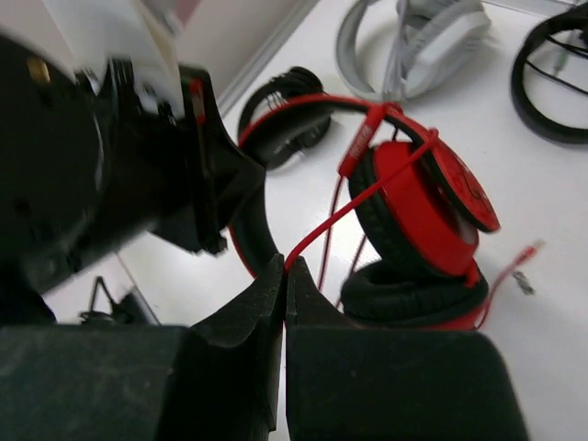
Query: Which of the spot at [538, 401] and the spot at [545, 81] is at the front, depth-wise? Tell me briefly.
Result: The spot at [538, 401], I think.
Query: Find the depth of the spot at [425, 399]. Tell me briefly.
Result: Roughly 3.0 cm.
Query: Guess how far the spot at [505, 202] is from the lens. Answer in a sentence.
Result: It's 42.6 cm away.
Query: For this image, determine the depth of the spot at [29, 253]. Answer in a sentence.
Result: It's 12.4 cm away.
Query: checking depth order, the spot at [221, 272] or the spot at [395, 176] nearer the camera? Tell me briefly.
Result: Should be the spot at [395, 176].
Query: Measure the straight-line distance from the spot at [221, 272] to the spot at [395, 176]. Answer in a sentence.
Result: I get 41.6 cm.
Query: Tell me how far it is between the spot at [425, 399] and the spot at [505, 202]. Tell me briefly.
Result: Close to 46.1 cm.
